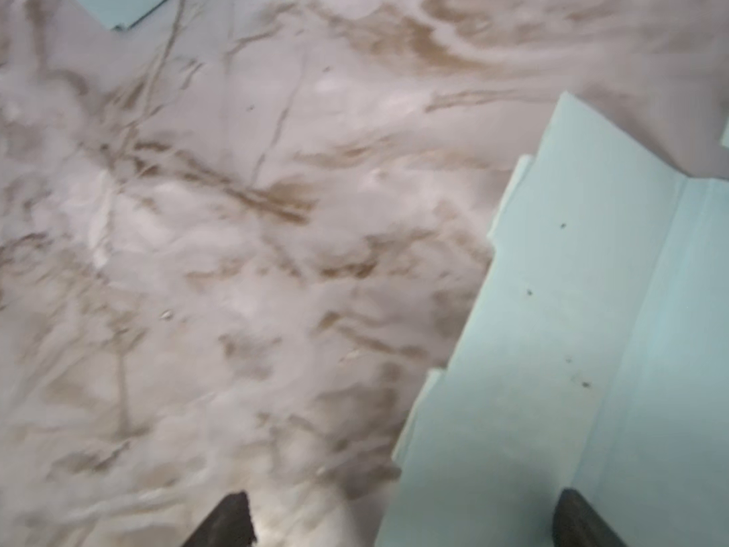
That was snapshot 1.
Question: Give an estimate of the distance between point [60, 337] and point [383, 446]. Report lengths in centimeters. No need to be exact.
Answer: 12

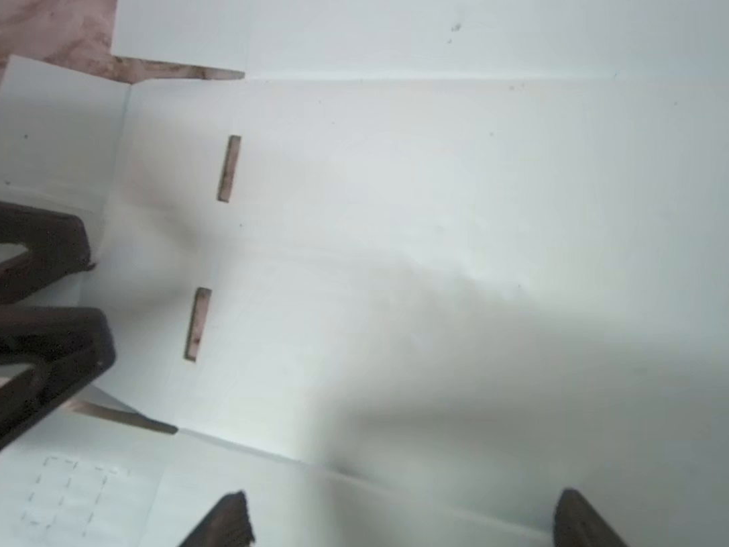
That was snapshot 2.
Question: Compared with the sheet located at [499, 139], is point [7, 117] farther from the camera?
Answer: Yes.

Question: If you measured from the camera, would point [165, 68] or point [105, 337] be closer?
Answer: point [105, 337]

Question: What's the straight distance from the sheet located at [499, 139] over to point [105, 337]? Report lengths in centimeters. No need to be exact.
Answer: 10

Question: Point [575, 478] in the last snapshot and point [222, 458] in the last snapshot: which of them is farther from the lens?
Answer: point [222, 458] in the last snapshot

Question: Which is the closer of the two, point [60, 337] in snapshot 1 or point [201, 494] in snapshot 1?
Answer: point [201, 494] in snapshot 1

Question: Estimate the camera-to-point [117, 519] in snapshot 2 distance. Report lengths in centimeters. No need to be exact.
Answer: 14

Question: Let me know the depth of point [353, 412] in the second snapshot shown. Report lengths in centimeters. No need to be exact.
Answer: 12

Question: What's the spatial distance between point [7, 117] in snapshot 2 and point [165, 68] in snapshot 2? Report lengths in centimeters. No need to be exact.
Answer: 7

